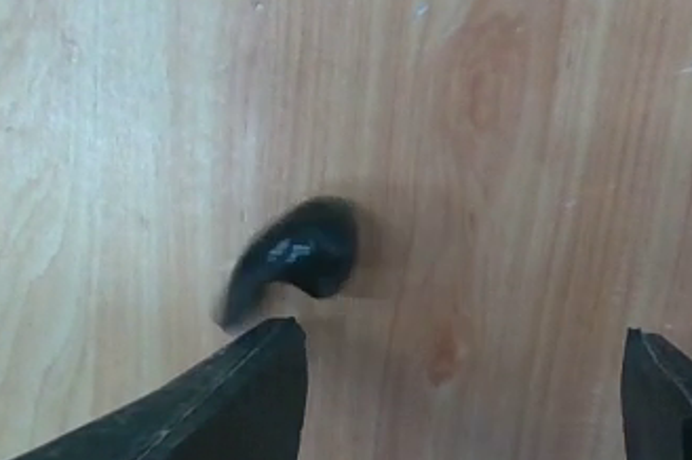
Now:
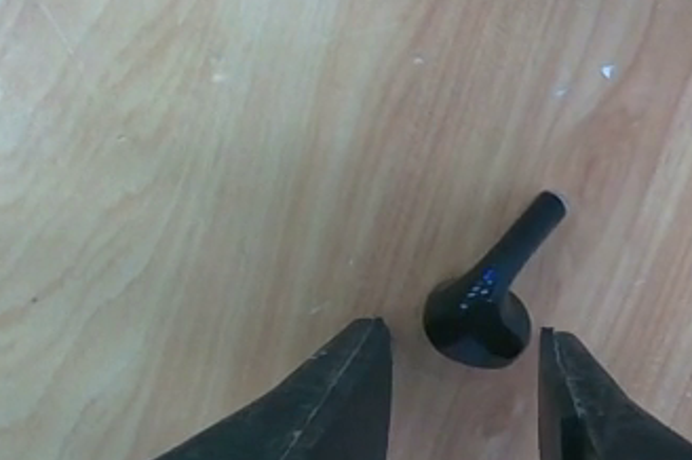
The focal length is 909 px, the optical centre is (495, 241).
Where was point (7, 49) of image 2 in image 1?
out of view
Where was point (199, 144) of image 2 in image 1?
[76, 124]
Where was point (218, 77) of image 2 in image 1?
[76, 59]
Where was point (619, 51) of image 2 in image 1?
out of view
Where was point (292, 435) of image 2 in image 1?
on the gripper
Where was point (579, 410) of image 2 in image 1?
on the gripper
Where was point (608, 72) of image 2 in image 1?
out of view
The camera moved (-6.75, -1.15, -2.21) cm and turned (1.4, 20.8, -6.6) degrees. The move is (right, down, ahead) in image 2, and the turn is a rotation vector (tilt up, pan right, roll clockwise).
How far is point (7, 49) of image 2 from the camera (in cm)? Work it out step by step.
Match in image 1: out of view, so can't triangulate
Depth ≈ 12.2 cm
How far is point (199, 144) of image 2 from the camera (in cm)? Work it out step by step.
Match in image 1: (76, 124)
Lens distortion: small
With the camera's turn undone = (76, 124) rotated by (-1.4, -20.8, 6.6) degrees = (-405, 32)
Disparity in x = -405 - 199 = -604 px
Pixels from centre = -405 - 495 = -900 px
Depth = (focal length · move right - pixels from centre · move ahead) / disparity = (909 · (-6.75) - (-900) · (-2.21)) / (-604) = (-6135.75 - 1989) / (-604) = -8124.75 / (-604) = 13.5 cm
